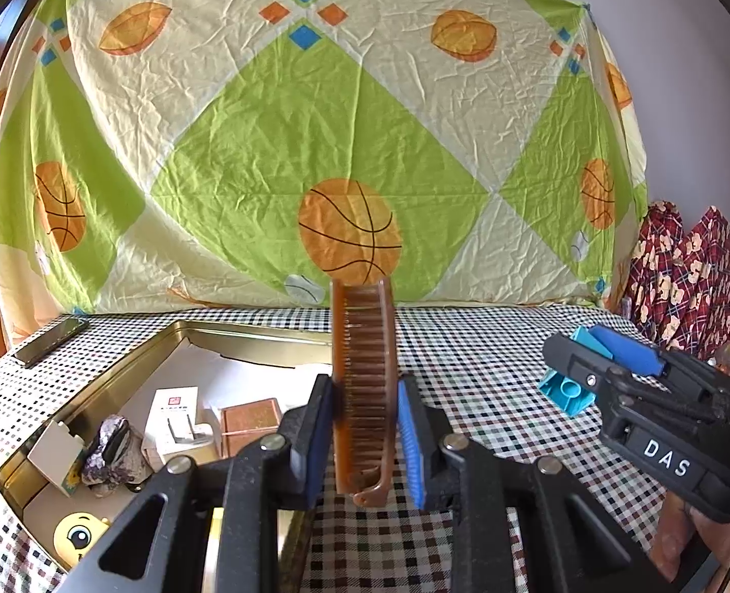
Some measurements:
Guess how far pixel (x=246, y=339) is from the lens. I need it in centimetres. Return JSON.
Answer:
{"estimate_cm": 31.3}
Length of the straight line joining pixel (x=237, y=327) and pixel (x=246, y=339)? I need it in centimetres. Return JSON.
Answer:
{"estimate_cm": 1.6}
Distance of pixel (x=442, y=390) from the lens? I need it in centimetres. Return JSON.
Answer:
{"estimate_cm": 30.5}
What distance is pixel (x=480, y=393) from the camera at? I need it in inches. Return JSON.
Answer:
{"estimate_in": 11.7}
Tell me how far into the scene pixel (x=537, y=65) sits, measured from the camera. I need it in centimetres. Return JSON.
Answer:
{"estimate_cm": 40.9}
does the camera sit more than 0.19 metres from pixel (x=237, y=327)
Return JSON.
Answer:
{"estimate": true}
